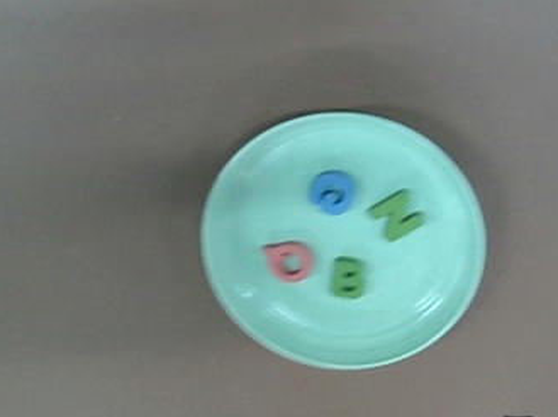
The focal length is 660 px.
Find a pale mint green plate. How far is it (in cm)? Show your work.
Pixel: (353, 316)
Edges: (202, 240), (484, 240)
Apparent size = 484 - 202 = 282 px
Actual size ~ 20.0 cm
Depth = focal length * actual size / apparent size = 660 * 20.0 / 282 = 46.8 cm
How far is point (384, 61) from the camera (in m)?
0.444
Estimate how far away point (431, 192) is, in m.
0.465
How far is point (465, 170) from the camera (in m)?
0.464
